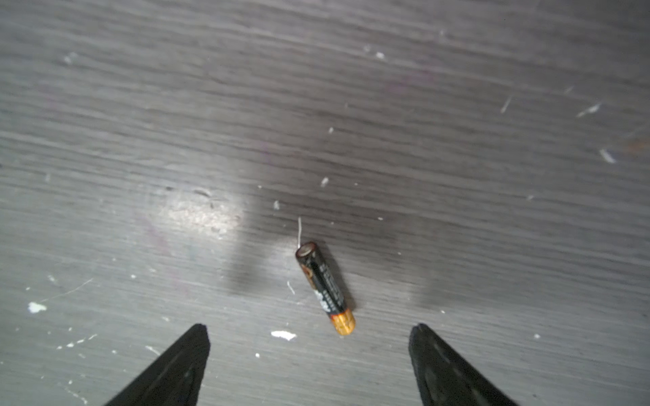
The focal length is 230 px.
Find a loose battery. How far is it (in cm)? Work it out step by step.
Pixel: (325, 288)
Edges: (302, 244), (351, 333)
Span in pixels = √((351 − 302)² + (333 − 244)²) = 102 px
Physical span ≈ 4.5 cm
Distance from the camera = focal length × physical span / span in pixels = 230 × 4.5 / 102 = 10.1 cm
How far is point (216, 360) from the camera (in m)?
0.131
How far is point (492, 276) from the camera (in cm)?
9.8
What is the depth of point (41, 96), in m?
0.082
